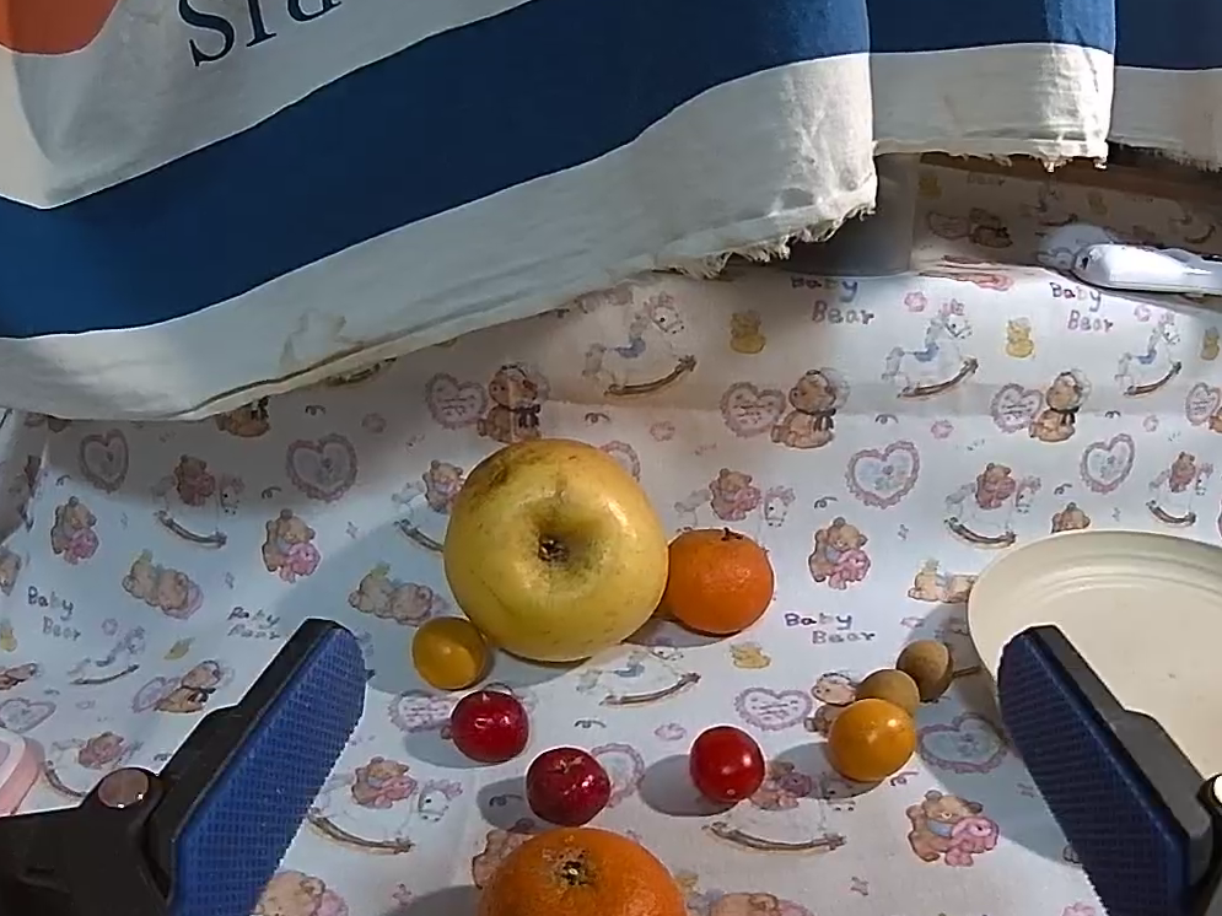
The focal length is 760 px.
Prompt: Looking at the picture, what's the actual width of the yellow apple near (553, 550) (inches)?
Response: 3.2 inches

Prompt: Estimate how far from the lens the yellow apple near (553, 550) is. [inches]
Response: 10.6 inches

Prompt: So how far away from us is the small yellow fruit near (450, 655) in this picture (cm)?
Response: 26.3 centimeters

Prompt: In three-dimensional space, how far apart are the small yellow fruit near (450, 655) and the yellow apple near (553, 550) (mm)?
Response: 57 millimeters

